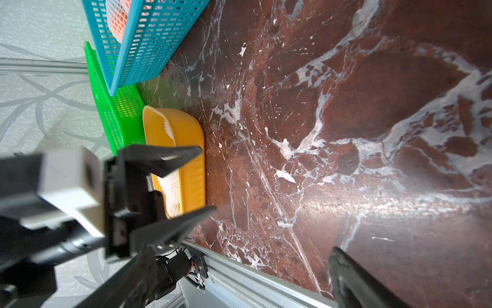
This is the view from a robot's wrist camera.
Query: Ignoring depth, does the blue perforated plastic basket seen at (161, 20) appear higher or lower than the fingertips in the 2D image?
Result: The blue perforated plastic basket seen at (161, 20) is higher in the 2D image.
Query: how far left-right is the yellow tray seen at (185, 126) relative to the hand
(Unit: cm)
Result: Something like 9.9cm to the left.
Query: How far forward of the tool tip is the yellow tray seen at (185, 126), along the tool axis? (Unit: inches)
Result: Approximately 8.9in.
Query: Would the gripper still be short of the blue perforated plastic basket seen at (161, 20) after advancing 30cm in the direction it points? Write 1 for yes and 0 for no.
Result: 0
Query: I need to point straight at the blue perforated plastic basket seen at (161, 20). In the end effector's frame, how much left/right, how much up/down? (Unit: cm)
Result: Go 10.6cm to the left and 13.3cm up.
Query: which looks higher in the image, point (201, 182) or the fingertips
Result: In the image, point (201, 182) appears higher than the fingertips.
